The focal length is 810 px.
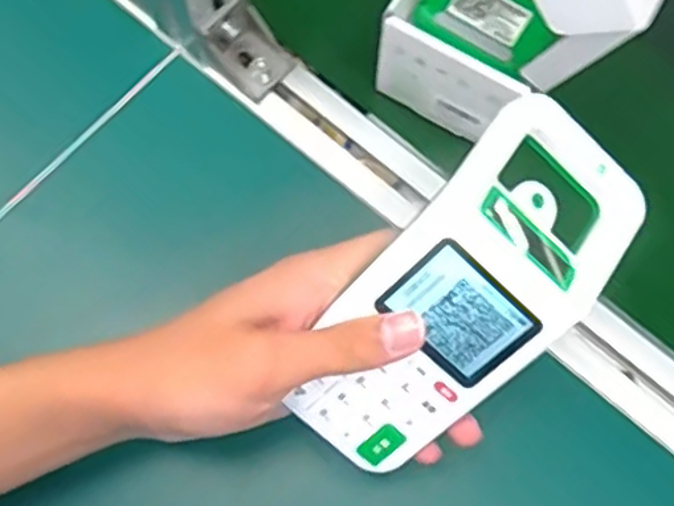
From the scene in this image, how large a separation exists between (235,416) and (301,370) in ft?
0.106

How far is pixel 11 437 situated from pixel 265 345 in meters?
0.115

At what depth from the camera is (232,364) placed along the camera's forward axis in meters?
0.314

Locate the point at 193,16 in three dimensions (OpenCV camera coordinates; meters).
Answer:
(-0.078, -0.129, 0.446)

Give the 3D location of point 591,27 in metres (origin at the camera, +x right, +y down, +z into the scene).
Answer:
(0.103, -0.092, 0.325)

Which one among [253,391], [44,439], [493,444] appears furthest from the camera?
[493,444]

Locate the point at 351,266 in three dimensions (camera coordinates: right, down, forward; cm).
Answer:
(0.6, 0.6, 33.7)

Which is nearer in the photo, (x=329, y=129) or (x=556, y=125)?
(x=556, y=125)

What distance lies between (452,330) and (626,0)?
148 mm

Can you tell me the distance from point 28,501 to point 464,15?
0.338 m

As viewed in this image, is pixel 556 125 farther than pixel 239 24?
No

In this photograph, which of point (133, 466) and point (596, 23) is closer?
point (596, 23)

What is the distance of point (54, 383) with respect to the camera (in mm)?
331

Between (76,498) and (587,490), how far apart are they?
0.295 m

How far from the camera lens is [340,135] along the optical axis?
48.1 cm

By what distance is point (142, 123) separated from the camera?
0.481 metres

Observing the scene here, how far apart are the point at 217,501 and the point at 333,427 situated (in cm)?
14.9

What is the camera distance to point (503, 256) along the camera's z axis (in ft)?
1.046

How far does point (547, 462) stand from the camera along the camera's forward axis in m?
0.492

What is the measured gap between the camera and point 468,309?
326 mm

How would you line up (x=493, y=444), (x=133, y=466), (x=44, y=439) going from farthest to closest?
1. (x=493, y=444)
2. (x=133, y=466)
3. (x=44, y=439)

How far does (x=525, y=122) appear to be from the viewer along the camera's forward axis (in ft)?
1.098

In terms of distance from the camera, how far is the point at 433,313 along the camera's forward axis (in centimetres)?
32.9
